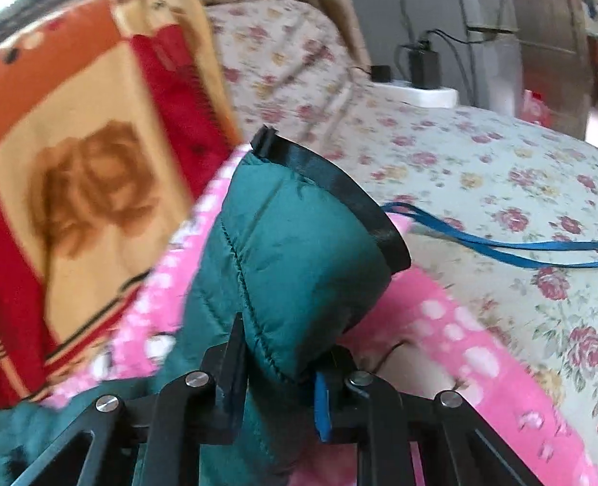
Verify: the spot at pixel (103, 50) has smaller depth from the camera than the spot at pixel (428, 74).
Yes
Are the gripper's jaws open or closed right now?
They are partly closed, pinching the fabric between them.
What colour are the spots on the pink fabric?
White or very pale pink
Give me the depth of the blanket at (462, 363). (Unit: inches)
4.7 inches
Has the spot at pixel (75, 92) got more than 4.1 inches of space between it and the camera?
Yes
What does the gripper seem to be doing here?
It seems to be picking up or handling a padded garment on a bed.
